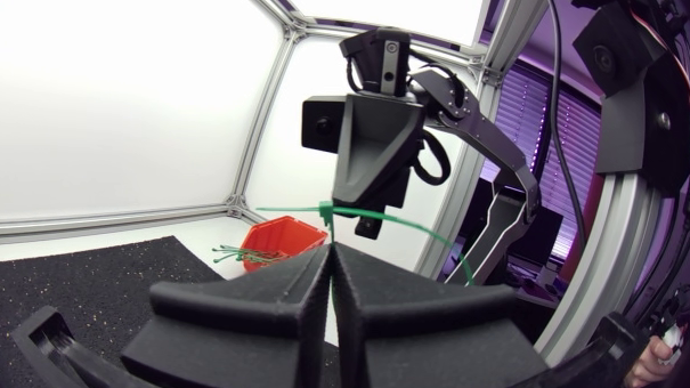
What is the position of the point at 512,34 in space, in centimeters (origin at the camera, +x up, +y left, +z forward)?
(34.8, -38.6, 40.9)

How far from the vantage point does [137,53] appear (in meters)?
0.389

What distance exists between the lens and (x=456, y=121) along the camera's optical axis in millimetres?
265

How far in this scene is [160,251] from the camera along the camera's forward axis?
48.6 centimetres

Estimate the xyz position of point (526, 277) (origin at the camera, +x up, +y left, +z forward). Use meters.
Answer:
(-0.582, -1.231, 1.374)

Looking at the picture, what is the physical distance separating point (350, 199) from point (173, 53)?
683 mm

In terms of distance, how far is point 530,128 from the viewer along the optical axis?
6.783 ft

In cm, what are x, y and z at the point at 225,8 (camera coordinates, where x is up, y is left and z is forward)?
(54.1, 34.6, 55.4)

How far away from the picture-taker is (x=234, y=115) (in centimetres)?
80.1

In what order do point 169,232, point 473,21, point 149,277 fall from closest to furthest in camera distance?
point 149,277
point 473,21
point 169,232

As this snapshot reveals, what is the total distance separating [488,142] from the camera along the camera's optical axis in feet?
0.969

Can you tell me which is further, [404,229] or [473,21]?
[404,229]

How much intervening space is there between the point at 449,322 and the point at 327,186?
824 mm

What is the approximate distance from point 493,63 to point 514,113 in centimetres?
203.9

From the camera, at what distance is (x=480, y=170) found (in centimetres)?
67.9

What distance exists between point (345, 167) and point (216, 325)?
0.324 ft

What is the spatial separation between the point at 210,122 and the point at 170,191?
0.821 ft

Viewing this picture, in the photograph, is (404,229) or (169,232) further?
(404,229)

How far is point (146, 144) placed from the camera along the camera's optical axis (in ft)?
1.729

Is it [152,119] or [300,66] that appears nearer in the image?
[152,119]

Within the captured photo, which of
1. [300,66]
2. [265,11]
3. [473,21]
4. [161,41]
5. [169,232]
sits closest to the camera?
[161,41]

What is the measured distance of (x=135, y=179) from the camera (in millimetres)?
526

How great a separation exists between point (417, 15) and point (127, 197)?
3.093ft
